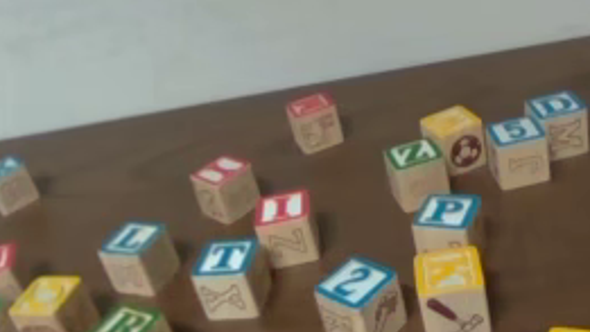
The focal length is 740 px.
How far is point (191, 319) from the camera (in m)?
0.395
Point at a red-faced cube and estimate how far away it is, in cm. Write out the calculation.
Location: (288, 231)
Endpoints: (279, 194), (293, 265)
Apparent size = √((293 - 279)² + (265 - 194)²) = 72 px
Actual size ≈ 4.1 cm
Depth = focal length × actual size / apparent size = 740 × 4.1 / 72 = 42.1 cm
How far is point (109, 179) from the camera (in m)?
0.562
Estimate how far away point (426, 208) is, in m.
0.380
